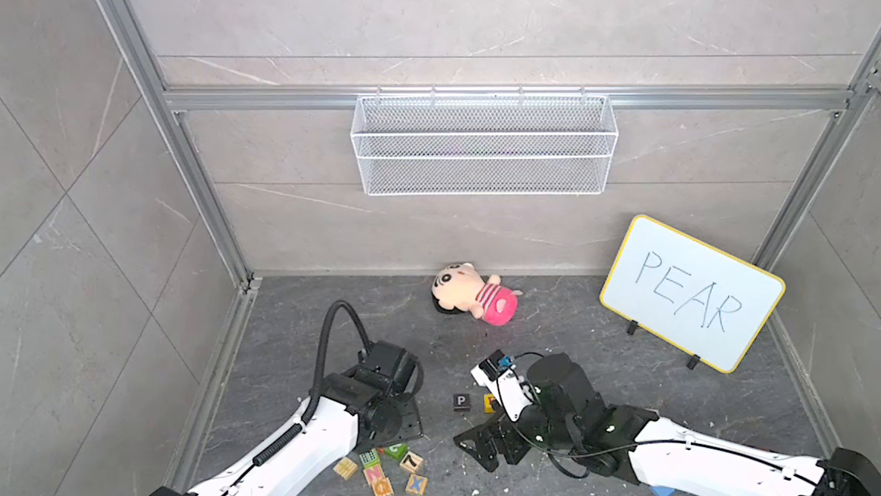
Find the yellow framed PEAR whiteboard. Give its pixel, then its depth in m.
(717, 307), 1.019 m
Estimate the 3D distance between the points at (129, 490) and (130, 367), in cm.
20.6
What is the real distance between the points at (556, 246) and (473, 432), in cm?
61.2
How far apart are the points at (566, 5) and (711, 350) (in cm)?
65.7
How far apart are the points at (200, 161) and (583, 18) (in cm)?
73.9
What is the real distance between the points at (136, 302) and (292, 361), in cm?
29.2
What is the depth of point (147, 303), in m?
0.923
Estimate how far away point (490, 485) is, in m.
0.919
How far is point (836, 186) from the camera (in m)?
1.025
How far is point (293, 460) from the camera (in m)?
0.515
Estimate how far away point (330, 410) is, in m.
0.588
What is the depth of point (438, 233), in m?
1.187
